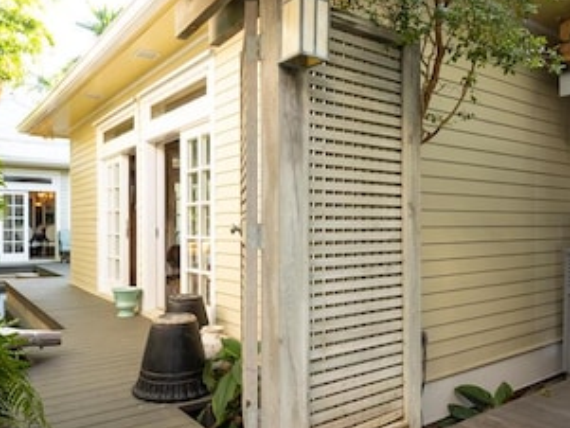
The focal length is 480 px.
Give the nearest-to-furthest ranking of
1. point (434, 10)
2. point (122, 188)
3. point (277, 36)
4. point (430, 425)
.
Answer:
point (277, 36), point (434, 10), point (430, 425), point (122, 188)

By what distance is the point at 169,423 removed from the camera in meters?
2.88

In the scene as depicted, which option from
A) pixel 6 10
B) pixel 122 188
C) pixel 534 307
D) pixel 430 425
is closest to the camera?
pixel 430 425

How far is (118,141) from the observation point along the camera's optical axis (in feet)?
21.6

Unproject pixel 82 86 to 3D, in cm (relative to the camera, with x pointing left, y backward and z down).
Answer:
(253, -596, -158)

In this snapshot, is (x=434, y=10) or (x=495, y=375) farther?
(x=495, y=375)

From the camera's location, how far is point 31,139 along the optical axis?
1289cm

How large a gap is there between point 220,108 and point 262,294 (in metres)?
2.16

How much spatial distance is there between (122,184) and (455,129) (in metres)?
4.51

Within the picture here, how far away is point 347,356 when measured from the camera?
2.56 metres

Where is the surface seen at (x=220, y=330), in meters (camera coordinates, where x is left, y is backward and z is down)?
(0.54, -3.90, 0.96)

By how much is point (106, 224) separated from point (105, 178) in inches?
26.9

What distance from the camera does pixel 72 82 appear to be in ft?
19.2

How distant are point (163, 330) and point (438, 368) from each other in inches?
81.5

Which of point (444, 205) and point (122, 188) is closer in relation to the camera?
point (444, 205)

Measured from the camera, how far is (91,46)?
5037mm

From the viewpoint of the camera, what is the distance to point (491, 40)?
2983 mm

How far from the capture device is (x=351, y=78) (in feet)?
8.59

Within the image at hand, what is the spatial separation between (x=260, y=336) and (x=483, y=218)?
2550 mm

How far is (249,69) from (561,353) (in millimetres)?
4373

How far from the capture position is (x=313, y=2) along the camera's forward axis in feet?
6.99

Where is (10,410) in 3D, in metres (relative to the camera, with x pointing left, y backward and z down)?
(1.47, -2.51, 1.05)
